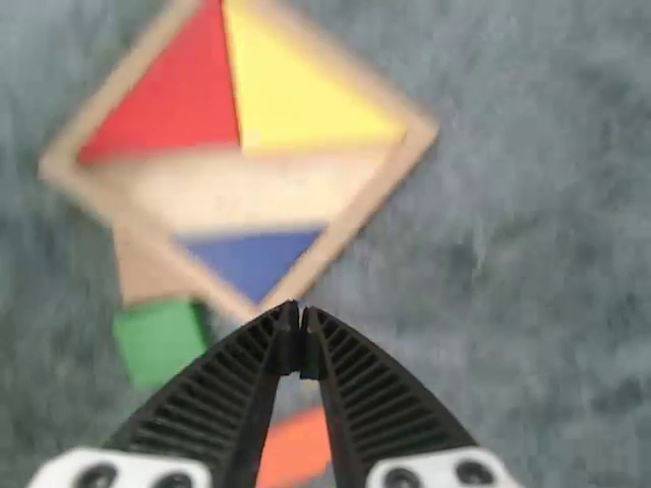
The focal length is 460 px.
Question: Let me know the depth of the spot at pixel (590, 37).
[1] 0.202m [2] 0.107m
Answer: [1]

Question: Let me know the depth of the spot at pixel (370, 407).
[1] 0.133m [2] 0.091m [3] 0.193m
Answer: [2]

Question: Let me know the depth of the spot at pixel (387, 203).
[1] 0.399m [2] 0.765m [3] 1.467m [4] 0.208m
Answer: [4]

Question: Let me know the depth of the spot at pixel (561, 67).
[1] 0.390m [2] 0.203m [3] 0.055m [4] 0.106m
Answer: [2]

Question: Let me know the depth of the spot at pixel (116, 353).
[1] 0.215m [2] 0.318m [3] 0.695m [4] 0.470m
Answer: [1]

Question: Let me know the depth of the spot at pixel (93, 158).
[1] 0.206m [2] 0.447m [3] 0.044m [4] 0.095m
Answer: [1]

